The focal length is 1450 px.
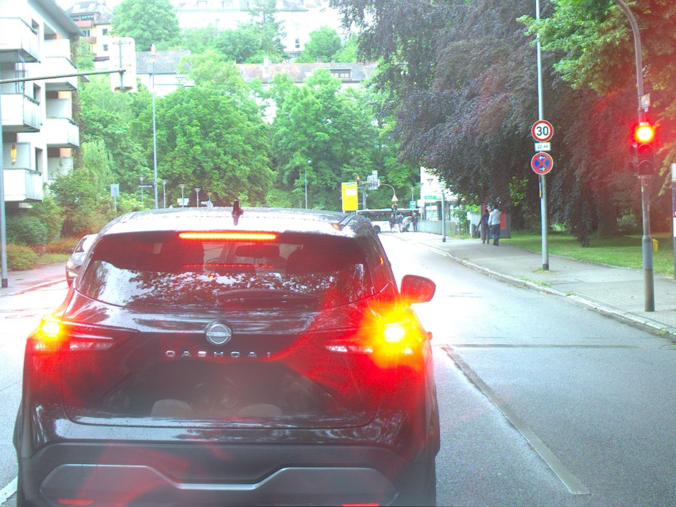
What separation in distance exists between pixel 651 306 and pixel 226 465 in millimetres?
20569

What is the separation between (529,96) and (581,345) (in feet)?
91.2

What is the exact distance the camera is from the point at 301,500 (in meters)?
5.67

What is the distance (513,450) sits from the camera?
10.1m

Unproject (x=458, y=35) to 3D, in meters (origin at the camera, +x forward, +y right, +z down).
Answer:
(57.68, 4.81, -8.64)

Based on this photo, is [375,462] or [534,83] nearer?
[375,462]

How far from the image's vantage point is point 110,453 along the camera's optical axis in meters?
5.84

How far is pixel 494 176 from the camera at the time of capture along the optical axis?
5869 cm

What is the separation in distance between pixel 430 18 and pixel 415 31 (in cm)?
133

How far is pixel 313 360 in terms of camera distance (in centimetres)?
580

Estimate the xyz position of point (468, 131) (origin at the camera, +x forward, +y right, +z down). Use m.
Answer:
(54.90, 4.94, -4.61)

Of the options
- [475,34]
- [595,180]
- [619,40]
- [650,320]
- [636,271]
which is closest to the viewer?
[650,320]

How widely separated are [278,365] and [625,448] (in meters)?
5.04

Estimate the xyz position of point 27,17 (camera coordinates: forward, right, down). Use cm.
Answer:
(5320, -1142, -861)

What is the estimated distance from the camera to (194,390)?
5766 mm

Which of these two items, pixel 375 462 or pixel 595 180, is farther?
pixel 595 180

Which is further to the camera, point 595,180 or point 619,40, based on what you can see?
point 595,180

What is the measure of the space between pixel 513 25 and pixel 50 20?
70.5 feet

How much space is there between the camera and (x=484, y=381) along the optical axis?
14.3m

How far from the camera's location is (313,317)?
577 centimetres

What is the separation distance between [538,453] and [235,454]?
4.48 m

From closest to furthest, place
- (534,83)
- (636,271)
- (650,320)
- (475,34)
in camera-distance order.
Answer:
(650,320), (636,271), (534,83), (475,34)

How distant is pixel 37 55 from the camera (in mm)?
55448
